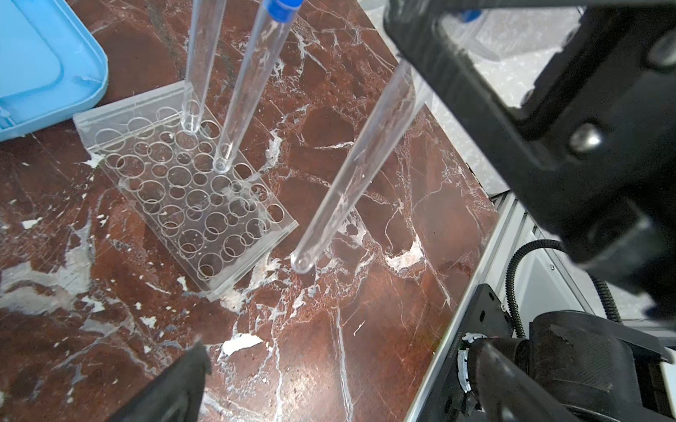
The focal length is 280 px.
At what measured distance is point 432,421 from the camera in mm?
260

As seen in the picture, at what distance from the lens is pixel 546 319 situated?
0.236m

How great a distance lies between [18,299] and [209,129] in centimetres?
15.6

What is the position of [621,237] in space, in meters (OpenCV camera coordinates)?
(0.068, 0.006, 0.066)

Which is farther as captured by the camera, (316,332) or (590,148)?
(316,332)

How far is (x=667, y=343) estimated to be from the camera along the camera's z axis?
8.49 inches

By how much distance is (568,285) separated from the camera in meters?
0.496

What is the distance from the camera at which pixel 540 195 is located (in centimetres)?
7.9

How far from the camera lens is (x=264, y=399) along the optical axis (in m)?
0.204

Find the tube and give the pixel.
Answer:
(359, 164)

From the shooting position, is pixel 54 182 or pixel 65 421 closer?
pixel 65 421

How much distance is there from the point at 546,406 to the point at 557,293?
1.708 ft

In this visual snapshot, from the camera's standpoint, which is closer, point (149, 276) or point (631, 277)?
point (631, 277)

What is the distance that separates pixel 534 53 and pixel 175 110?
46.4 centimetres

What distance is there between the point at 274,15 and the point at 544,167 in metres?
0.114

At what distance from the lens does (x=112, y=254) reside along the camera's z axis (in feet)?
0.602

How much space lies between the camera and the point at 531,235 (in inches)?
19.16

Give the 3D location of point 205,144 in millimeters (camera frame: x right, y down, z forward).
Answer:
(-111, -52, 234)
